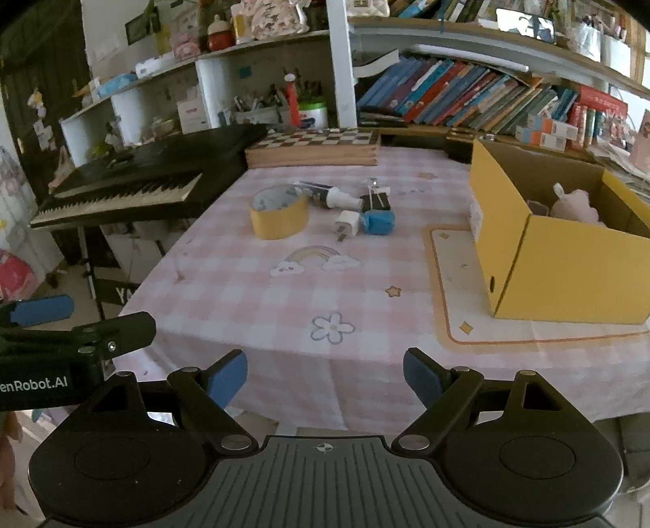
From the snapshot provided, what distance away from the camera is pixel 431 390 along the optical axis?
0.099 metres

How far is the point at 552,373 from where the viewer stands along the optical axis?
0.710 ft

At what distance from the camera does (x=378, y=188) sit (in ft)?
1.514

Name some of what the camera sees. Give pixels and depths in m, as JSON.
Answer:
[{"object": "wooden chessboard box", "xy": [315, 148], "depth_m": 0.576}, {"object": "black-and-white tube", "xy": [325, 194], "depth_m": 0.432}, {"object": "black binder clip", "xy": [376, 202], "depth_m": 0.429}, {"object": "open yellow cardboard box", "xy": [569, 252], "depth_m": 0.196}, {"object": "white charger plug", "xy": [346, 224], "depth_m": 0.371}, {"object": "black Yamaha keyboard", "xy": [134, 183], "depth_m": 0.653}]

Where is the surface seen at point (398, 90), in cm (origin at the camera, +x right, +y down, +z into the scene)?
(18.2, -48.6, 64.9)

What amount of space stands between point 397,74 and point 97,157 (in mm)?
1188

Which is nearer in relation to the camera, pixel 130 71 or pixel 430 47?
pixel 430 47

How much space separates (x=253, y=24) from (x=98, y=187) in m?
0.626

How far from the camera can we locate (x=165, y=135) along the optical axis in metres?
0.876

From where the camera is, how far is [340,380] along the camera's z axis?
27.5 cm

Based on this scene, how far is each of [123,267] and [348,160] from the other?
1.277 m

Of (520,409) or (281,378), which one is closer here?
(520,409)

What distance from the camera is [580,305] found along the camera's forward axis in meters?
0.227

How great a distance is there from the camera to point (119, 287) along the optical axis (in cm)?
98.7

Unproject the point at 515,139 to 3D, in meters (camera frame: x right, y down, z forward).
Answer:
(0.500, -0.375, 0.626)

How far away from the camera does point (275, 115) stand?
82.4 cm

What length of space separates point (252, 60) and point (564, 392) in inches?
45.66
